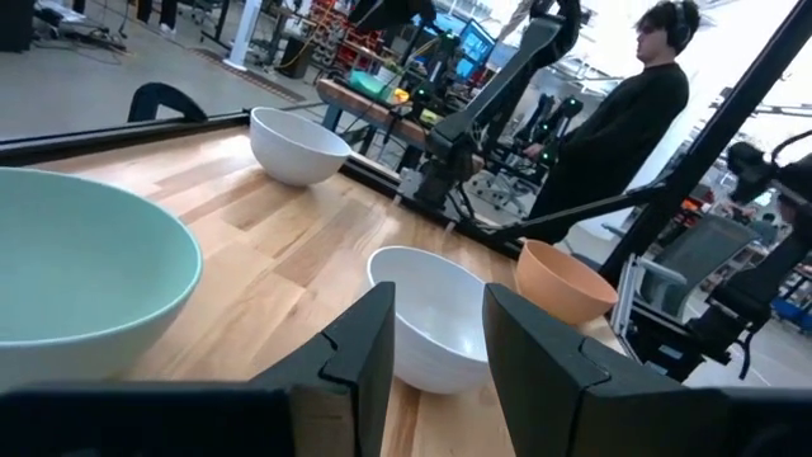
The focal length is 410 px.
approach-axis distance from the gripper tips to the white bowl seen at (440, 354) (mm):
154
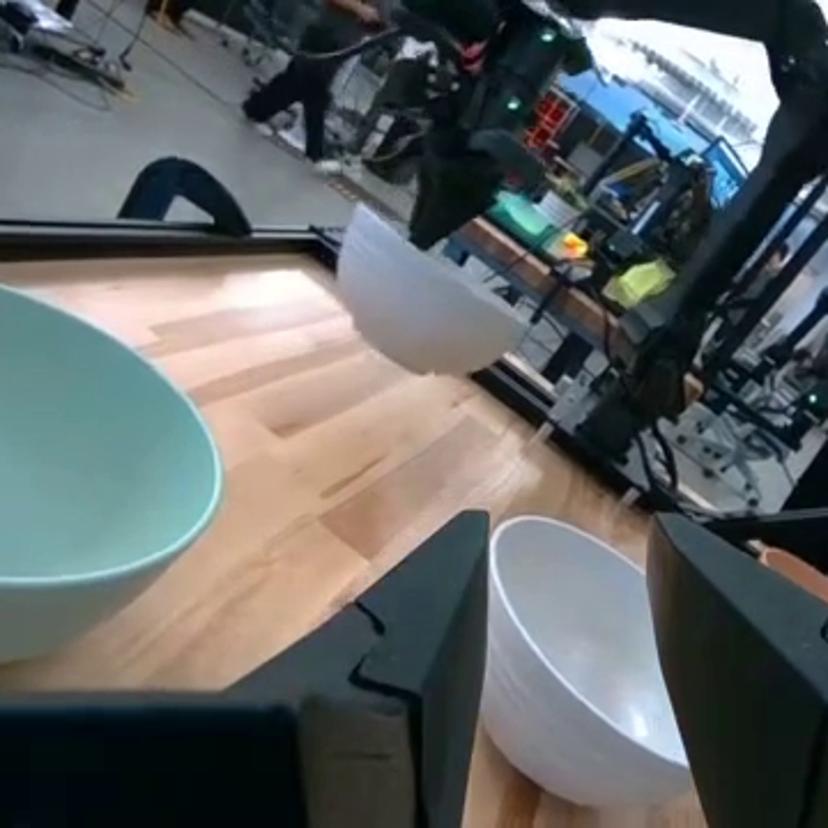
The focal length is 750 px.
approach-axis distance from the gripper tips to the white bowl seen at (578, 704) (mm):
143
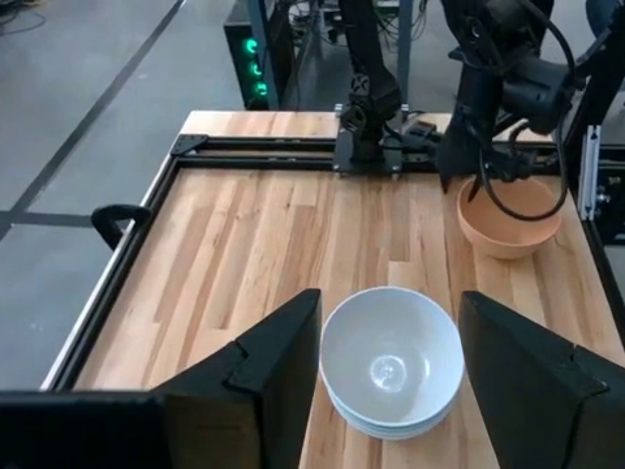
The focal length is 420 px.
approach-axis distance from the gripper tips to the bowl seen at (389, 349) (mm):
324
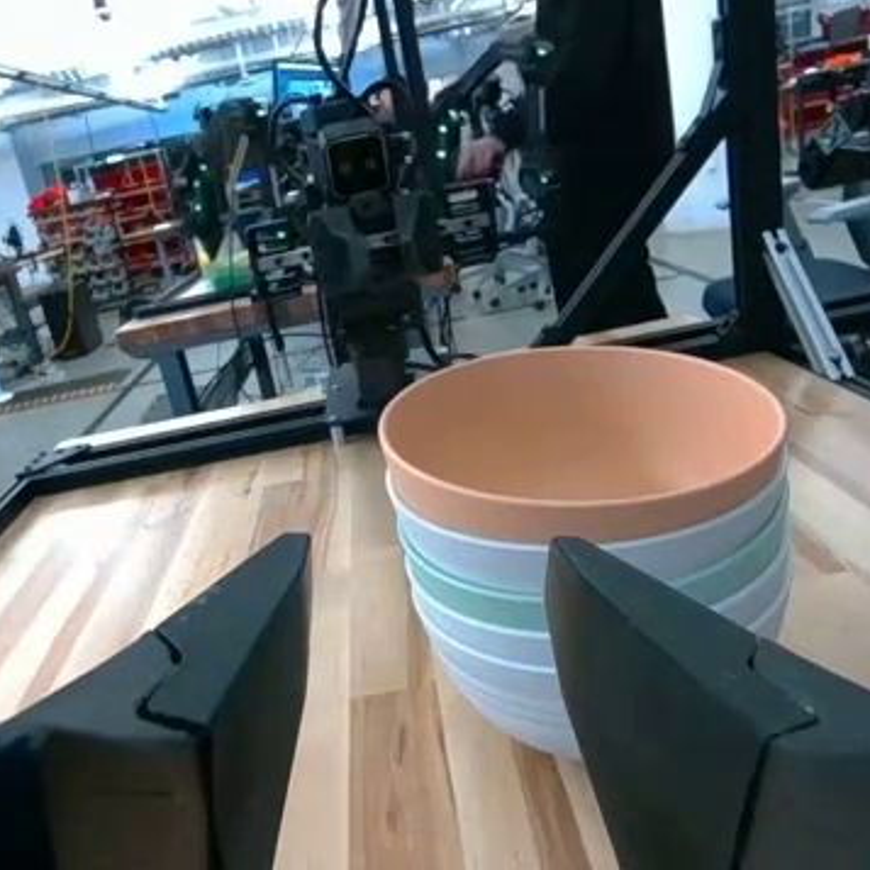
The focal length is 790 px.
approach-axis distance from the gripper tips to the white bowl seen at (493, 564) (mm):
138
